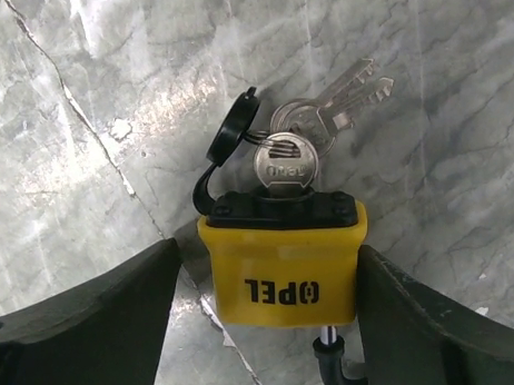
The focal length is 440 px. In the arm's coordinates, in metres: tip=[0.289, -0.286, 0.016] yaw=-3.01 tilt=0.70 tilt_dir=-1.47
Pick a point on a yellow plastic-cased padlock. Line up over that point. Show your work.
Yellow plastic-cased padlock: pixel (282, 278)
Going straight down, the gripper lands at: (264, 252)
Offset right in the image ≈ 0.005 m
Offset up in the image ≈ -0.001 m
Image right, in the arm's axes = (cos(yaw), sin(yaw)) = (cos(-3.01), sin(-3.01)) = (-0.991, -0.131)
Image up, in the arm's axes = (-sin(yaw), cos(yaw)) = (0.131, -0.991)
Move = offset right · image right + offset up · image up = 0.005 · (-0.991, -0.131) + (-0.001) · (0.131, -0.991) = (-0.005, 0.000) m
Goal = tip + move = (0.289, -0.286) + (-0.005, 0.000) = (0.284, -0.286) m
Distance to move = √((-0.005)² + 0.000²) = 0.005 m
Already lined up (within 0.02 m)? 0.005 < 0.02, so yes
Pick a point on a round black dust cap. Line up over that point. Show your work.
Round black dust cap: pixel (234, 126)
Going straight down, the gripper lands at: (264, 252)
Offset right in the image ≈ -0.010 m
Offset up in the image ≈ 0.043 m
Image right, in the arm's axes = (cos(yaw), sin(yaw)) = (cos(-3.01), sin(-3.01)) = (-0.991, -0.131)
Image up, in the arm's axes = (-sin(yaw), cos(yaw)) = (0.131, -0.991)
Move = offset right · image right + offset up · image up = -0.010 · (-0.991, -0.131) + 0.043 · (0.131, -0.991) = (0.016, -0.041) m
Goal = tip + move = (0.289, -0.286) + (0.016, -0.041) = (0.305, -0.327) m
Distance to move = √(0.016² + (-0.041)²) = 0.044 m
Already lined up (within 0.02 m)? 0.044 ≥ 0.02, so no
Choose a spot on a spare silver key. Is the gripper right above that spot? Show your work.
Spare silver key: pixel (348, 98)
Going straight down, the gripper lands at: (264, 252)
Offset right in the image ≈ 0.026 m
Offset up in the image ≈ 0.052 m
Image right, in the arm's axes = (cos(yaw), sin(yaw)) = (cos(-3.01), sin(-3.01)) = (-0.991, -0.131)
Image up, in the arm's axes = (-sin(yaw), cos(yaw)) = (0.131, -0.991)
Move = offset right · image right + offset up · image up = 0.026 · (-0.991, -0.131) + 0.052 · (0.131, -0.991) = (-0.019, -0.055) m
Goal = tip + move = (0.289, -0.286) + (-0.019, -0.055) = (0.270, -0.341) m
Distance to move = √((-0.019)² + (-0.055)²) = 0.058 m
Lined up (within 0.02 m)? 0.058 ≥ 0.02, so no
